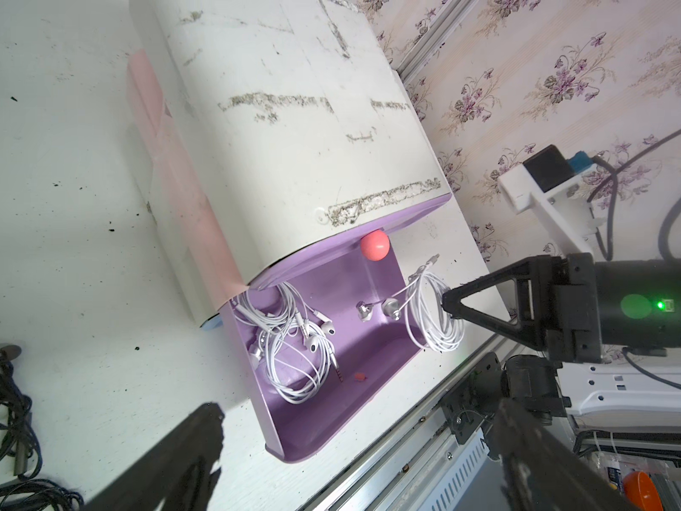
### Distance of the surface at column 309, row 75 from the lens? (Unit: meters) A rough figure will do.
Roughly 0.19 m.

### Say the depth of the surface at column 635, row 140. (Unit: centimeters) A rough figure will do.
Maybe 52 cm.

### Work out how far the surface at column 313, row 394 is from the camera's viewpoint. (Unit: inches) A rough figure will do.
It's roughly 11 in from the lens.

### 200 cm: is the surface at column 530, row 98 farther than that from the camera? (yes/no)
No

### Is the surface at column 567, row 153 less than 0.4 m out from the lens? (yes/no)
No

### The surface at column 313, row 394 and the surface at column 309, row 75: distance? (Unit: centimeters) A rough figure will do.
approx 25 cm

